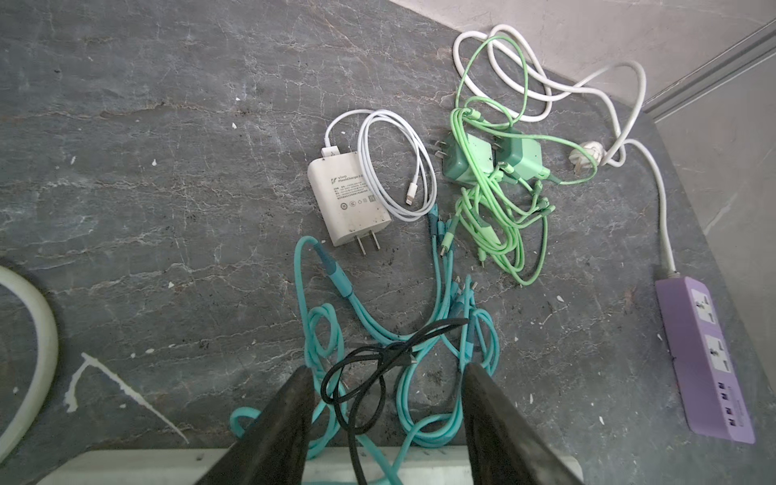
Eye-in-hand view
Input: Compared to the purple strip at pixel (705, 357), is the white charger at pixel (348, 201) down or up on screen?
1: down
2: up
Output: 2: up
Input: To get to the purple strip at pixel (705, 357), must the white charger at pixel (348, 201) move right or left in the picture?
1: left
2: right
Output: 2: right
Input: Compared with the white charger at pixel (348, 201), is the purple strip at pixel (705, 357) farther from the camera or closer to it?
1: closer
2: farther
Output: 2: farther
